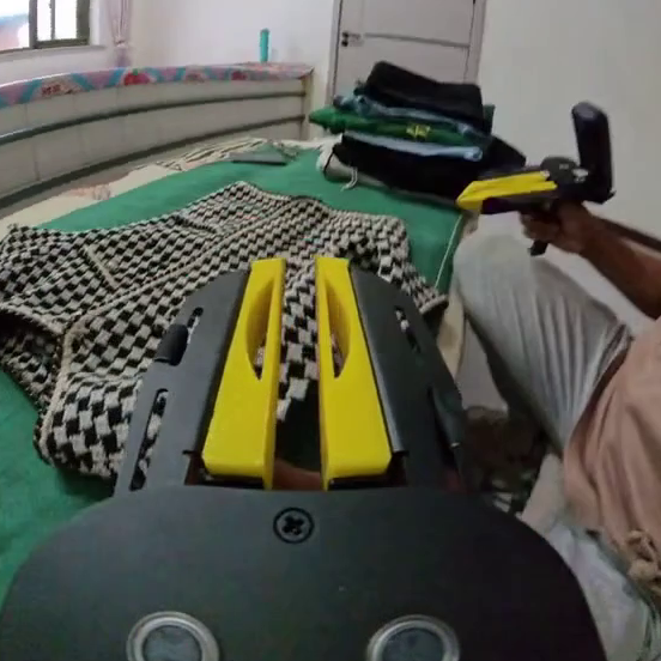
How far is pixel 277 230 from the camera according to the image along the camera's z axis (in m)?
0.598

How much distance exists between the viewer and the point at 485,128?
0.720 metres

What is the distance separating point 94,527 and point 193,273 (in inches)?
19.05

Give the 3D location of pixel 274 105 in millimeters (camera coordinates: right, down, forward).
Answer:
(-403, -1648, 2107)

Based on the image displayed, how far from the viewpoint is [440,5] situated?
5.222ft

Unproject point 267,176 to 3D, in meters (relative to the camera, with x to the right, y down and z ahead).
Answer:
(-0.177, -0.431, 0.873)

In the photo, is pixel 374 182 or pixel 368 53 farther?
pixel 368 53

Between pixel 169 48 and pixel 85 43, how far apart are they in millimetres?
927

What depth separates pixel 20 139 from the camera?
803mm

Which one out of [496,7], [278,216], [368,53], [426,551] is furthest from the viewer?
[368,53]

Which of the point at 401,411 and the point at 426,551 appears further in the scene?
the point at 401,411

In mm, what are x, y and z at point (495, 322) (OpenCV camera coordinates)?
(282, -6, 546)

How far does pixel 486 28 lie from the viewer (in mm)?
1557

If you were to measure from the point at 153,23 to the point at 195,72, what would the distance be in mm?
2255

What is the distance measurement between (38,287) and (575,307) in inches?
31.97

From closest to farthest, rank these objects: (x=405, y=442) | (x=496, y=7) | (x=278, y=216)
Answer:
1. (x=405, y=442)
2. (x=278, y=216)
3. (x=496, y=7)

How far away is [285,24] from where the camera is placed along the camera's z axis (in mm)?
2019

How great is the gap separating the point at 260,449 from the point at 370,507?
1.04 inches

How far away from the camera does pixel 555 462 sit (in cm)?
49.3

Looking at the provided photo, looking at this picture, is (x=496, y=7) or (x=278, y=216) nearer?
(x=278, y=216)

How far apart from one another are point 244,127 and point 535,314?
2.176m

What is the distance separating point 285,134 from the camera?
7.863 ft

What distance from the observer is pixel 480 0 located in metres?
1.465
